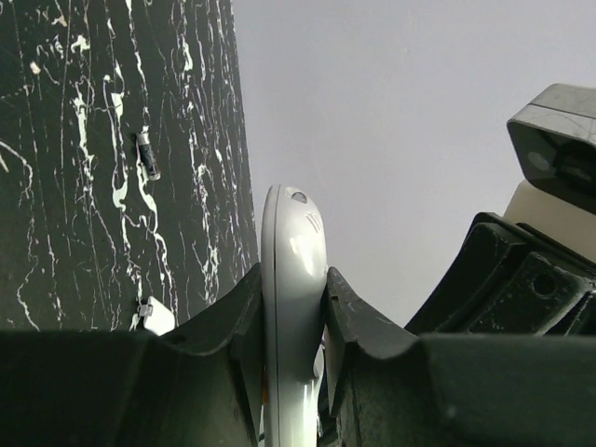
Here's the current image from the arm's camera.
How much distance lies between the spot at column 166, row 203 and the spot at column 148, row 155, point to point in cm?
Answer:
Around 5.6 cm.
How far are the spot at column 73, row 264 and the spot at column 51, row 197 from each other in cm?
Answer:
4.4 cm
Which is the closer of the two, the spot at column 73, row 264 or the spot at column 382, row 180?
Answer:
The spot at column 73, row 264 is nearer the lens.
